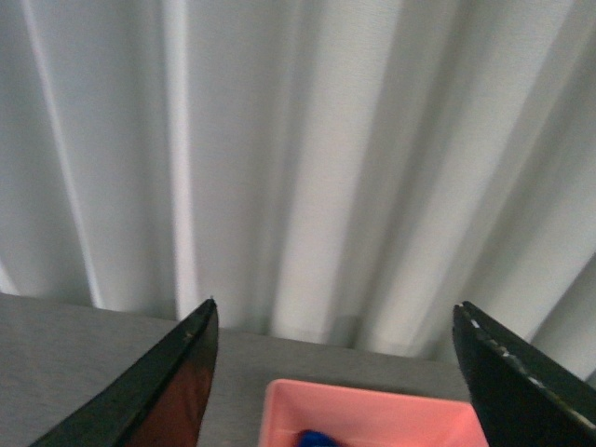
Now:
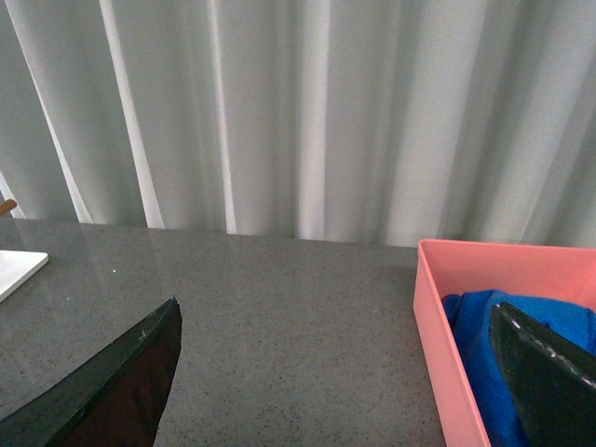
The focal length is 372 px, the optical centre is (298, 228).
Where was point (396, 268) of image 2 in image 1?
[267, 374]
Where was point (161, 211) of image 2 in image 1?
[14, 276]
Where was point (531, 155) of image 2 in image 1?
[418, 277]
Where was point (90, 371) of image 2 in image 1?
on the gripper
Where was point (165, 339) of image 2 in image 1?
on the gripper
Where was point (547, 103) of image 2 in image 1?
[435, 233]
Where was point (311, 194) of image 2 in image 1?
[185, 281]
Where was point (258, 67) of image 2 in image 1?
[118, 145]
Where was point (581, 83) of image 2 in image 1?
[470, 221]
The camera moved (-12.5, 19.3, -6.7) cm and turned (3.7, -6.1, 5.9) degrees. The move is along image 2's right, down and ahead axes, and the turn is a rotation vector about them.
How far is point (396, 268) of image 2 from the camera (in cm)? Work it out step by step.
In image 1: (267, 374)
Lens distortion: small
With the camera's turn undone = (267, 374) rotated by (-3.7, 6.1, -5.9) degrees = (323, 403)
Disparity in y = 403 - 268 = 135 px
Pixels from centre = 403 - 228 = 175 px
Depth = (focal length * move down - pixels from centre * move ahead) / disparity = (372 * 19.3 - 175 * (-6.7)) / 135 = (7179.6 - (-1172.5)) / 135 = 8352.1 / 135 = 61.9 cm
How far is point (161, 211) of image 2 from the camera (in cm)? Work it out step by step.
In image 1: (14, 276)
Lens distortion: small
With the camera's turn undone = (14, 276) rotated by (-3.7, 6.1, -5.9) degrees = (76, 322)
Disparity in y = 322 - 211 = 111 px
Pixels from centre = 322 - 228 = 94 px
Depth = (focal length * move down - pixels from centre * move ahead) / disparity = (372 * 19.3 - 94 * (-6.7)) / 111 = (7179.6 - (-629.8)) / 111 = 7809.4 / 111 = 70.4 cm
